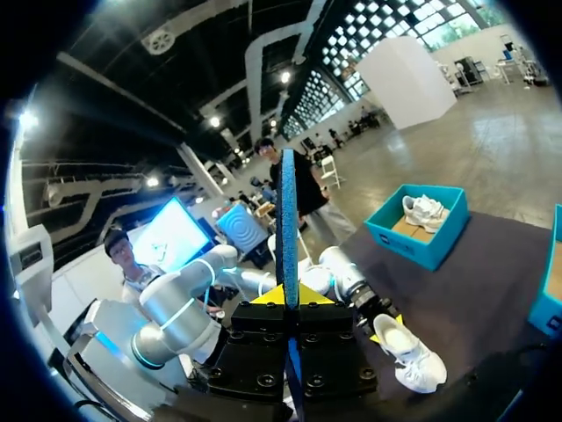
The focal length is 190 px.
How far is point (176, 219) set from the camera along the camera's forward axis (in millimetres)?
1770

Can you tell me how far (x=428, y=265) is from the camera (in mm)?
493

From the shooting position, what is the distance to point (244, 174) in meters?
7.27

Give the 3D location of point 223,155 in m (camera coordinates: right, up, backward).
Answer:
(-3.018, 2.632, -7.281)

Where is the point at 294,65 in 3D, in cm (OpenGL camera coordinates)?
(4.7, 602.5, -559.5)

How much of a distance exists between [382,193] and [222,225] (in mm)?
2879

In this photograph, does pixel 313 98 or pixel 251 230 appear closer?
pixel 251 230

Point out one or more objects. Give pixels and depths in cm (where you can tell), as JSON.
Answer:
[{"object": "insole", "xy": [289, 229]}, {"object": "white shoe", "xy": [408, 352], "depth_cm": 24.8}]

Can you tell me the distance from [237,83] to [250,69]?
719 millimetres

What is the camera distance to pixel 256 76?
518.4cm

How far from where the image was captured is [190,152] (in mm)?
6012

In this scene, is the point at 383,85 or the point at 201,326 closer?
the point at 201,326

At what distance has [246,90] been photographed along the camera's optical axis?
18.859 feet

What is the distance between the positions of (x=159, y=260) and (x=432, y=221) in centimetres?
250.2

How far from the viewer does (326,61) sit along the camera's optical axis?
5.39m

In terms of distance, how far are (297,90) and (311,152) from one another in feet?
10.30

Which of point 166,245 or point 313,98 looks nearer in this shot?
point 166,245

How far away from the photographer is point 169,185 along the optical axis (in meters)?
6.35
